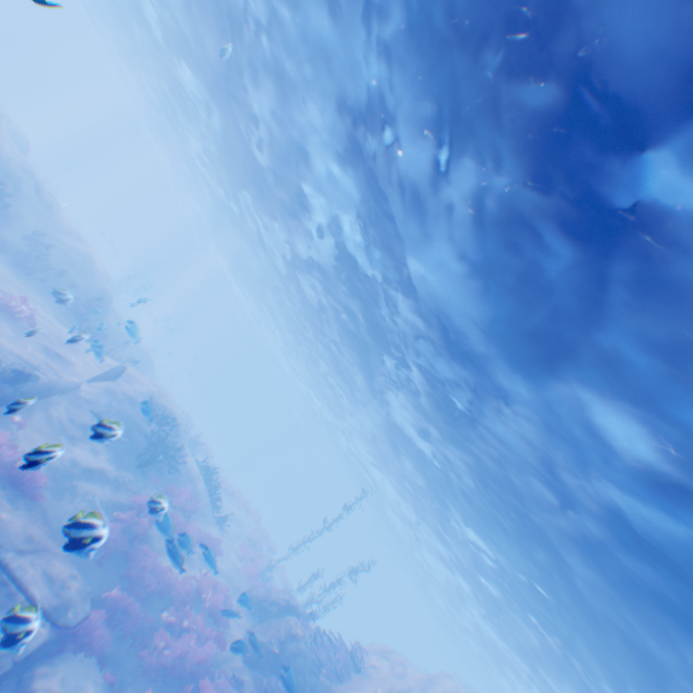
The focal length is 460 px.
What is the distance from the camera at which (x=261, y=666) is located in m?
16.4

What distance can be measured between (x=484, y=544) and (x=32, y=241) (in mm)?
26291

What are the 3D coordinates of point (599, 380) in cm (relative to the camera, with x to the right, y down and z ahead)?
(547, 71, 974)

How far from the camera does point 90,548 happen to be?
6.27 metres

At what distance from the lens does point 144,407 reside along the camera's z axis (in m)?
12.0

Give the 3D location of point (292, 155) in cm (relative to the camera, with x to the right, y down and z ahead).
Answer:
(-223, -800, 1867)

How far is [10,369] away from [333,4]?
13116 mm

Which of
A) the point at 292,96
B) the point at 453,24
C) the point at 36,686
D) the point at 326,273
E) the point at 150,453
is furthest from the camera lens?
the point at 326,273

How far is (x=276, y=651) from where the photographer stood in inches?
667

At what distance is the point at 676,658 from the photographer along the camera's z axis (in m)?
13.0

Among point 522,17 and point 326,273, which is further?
point 326,273

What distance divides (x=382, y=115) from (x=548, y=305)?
254 inches

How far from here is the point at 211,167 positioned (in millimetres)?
35034

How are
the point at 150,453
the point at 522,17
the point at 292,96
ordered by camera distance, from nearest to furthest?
the point at 522,17 < the point at 292,96 < the point at 150,453

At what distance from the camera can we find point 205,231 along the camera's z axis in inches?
2407

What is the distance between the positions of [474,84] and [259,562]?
87.2 feet

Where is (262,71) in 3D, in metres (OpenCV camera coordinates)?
(-3.17, -10.47, 16.86)

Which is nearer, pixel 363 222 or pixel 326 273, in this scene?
pixel 363 222

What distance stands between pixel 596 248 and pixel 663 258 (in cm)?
117

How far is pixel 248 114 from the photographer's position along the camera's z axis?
2086 centimetres

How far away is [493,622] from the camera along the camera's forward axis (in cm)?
3089

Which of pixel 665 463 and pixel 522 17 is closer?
pixel 522 17

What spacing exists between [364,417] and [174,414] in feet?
48.5
